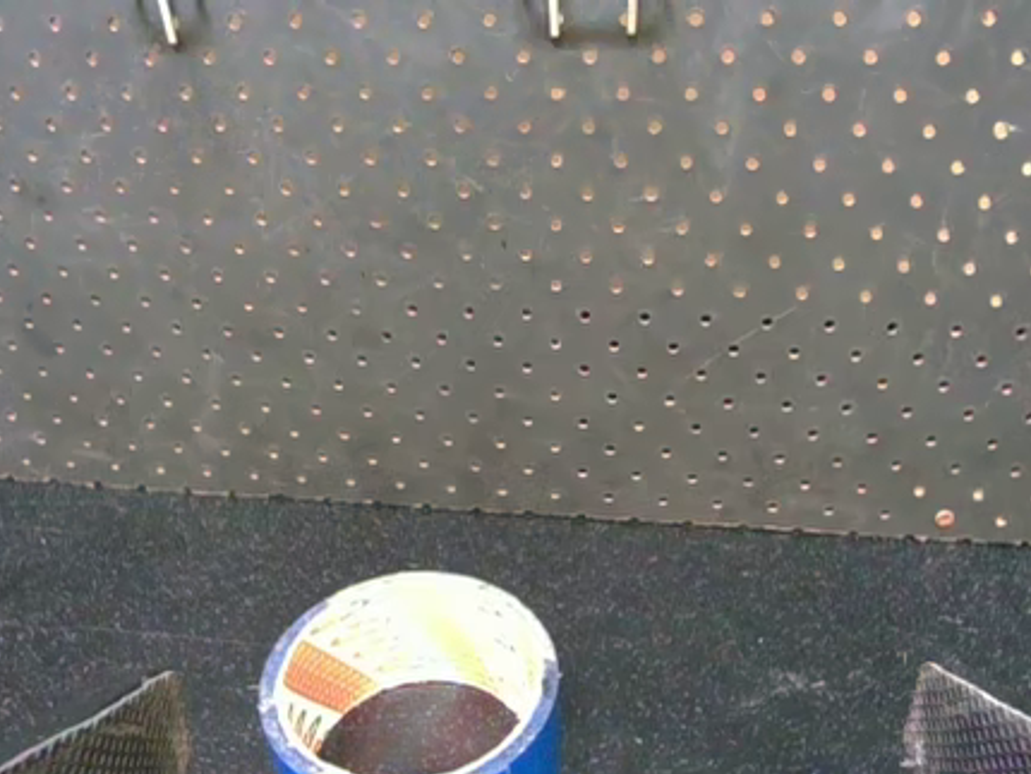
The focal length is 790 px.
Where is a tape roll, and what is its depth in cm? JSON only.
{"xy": [411, 631], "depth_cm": 28.3}
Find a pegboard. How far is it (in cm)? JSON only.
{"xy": [821, 264], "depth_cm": 31.4}
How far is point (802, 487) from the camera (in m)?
0.359
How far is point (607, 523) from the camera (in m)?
0.379
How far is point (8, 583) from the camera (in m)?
0.349
